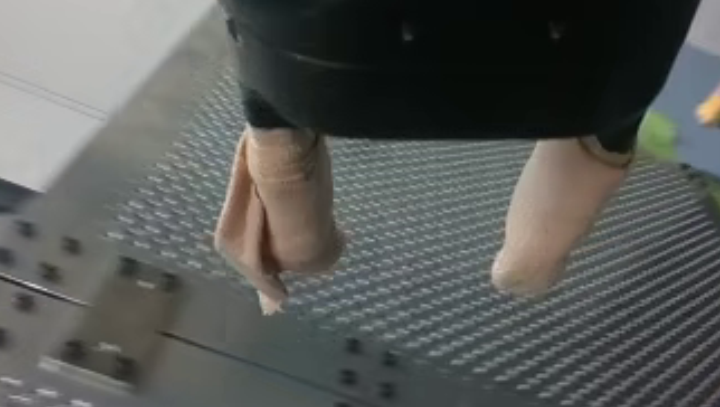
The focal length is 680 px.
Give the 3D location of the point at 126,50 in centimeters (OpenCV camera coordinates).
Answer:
(-56.2, -36.9, 166.4)

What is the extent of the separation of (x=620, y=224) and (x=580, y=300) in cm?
21.8

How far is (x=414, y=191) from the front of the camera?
720mm

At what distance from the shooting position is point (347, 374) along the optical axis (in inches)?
19.00

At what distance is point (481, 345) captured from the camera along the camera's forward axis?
1.861ft

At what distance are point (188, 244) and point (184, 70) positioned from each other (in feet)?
0.885

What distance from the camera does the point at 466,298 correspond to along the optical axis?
0.608 m

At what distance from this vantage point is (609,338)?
64.9 centimetres

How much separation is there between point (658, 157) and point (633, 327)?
0.524m

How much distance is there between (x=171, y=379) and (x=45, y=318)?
3.33 inches

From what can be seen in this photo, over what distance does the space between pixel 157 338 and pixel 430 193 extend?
1.205ft

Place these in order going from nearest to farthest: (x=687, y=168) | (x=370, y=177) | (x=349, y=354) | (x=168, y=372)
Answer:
(x=168, y=372)
(x=349, y=354)
(x=370, y=177)
(x=687, y=168)

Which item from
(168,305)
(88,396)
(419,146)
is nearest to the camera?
(88,396)

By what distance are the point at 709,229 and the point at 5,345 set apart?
90.5 cm

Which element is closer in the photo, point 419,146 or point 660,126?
point 419,146

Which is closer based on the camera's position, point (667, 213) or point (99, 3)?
point (667, 213)

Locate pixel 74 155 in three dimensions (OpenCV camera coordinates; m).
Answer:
(-0.228, -0.038, 0.554)

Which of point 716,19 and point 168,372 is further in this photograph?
point 716,19

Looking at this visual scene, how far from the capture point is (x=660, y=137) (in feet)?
3.762

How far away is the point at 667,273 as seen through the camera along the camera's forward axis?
0.802 m

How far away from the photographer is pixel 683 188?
1.045 metres

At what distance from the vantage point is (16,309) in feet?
1.386

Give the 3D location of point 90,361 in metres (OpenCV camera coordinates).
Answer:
(-0.159, 0.093, 0.408)
